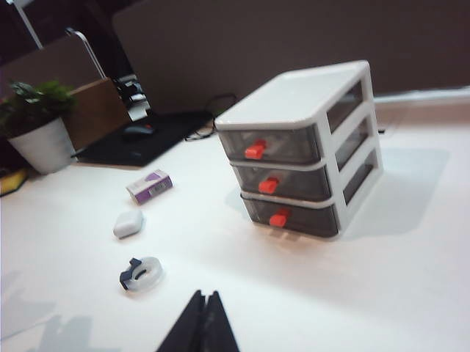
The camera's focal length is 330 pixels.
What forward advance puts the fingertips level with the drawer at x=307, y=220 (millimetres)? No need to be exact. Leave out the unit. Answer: 245
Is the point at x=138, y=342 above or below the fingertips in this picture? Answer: below
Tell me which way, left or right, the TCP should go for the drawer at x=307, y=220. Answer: right
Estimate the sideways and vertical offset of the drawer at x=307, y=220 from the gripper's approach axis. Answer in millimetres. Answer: right 83, then down 168
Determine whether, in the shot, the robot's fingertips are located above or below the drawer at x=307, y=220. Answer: below
